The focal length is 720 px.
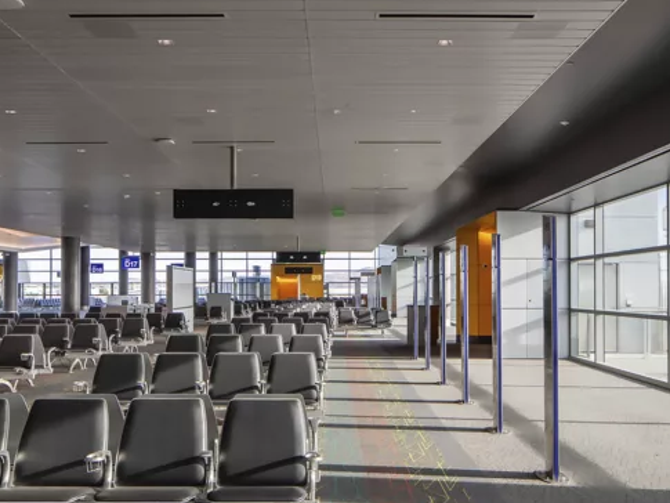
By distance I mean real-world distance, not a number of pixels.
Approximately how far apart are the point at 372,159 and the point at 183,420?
23.5 feet

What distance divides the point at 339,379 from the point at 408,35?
7397 mm

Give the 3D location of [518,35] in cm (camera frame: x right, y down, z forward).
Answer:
(138, -162, 543)

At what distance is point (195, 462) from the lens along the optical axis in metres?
3.90

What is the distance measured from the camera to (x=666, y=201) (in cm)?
1135

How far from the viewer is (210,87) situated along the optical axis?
268 inches

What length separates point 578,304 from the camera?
15219 millimetres

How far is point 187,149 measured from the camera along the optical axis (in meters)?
9.83

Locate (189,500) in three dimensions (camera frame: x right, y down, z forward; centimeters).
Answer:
(-72, 125, 353)

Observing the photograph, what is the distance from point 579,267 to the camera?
49.8 ft

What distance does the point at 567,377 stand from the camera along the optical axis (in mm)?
12135

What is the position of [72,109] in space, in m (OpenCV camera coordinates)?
(-2.77, -1.49, 7.64)

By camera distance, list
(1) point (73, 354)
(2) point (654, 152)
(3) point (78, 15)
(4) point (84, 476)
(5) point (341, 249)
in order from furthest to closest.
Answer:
(5) point (341, 249)
(1) point (73, 354)
(2) point (654, 152)
(3) point (78, 15)
(4) point (84, 476)

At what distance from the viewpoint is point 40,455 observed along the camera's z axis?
395cm

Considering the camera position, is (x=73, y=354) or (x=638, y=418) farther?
(x=73, y=354)

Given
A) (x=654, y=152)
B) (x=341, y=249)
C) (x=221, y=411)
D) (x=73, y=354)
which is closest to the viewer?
(x=221, y=411)

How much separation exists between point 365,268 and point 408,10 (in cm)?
4445

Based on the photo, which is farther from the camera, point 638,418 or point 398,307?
point 398,307

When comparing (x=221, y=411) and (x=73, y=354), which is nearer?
(x=221, y=411)

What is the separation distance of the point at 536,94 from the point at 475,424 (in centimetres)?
398

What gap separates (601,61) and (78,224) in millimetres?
17075

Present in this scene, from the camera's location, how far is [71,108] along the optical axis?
7.57 m

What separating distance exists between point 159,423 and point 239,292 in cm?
4380
